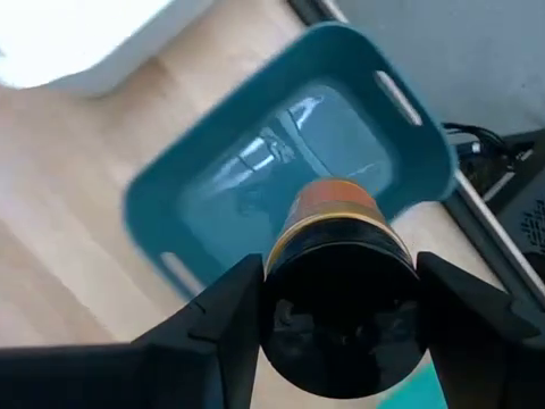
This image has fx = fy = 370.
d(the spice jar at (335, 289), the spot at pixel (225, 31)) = 27.4 centimeters
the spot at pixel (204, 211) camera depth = 31.8 centimeters
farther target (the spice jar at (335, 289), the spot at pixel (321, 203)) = the spot at pixel (321, 203)
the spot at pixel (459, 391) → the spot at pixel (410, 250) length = 25.5 centimeters
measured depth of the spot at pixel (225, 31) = 30.5 centimeters
